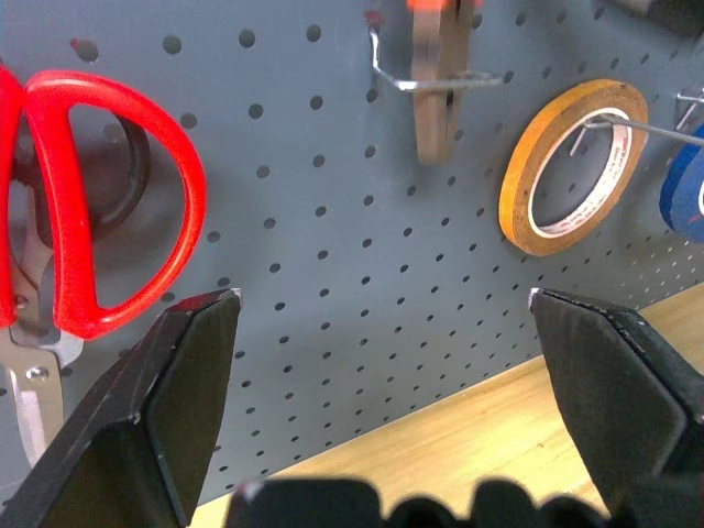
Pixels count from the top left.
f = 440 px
Of pixel [253, 166] and pixel [604, 273], which sits deeper in the scene? Answer in JSON.
Answer: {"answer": "pixel [604, 273]"}
Of pixel [519, 271] and pixel [318, 208], which sits deeper in the scene? Answer in JSON.
Answer: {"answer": "pixel [519, 271]"}
Of pixel [453, 420] and pixel [162, 45], which sits deeper in the scene? Answer in JSON.
Answer: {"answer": "pixel [453, 420]"}
So how far away from us is pixel [309, 138] in this picture? (Unit: m) Answer in JSON.
Answer: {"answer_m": 0.177}
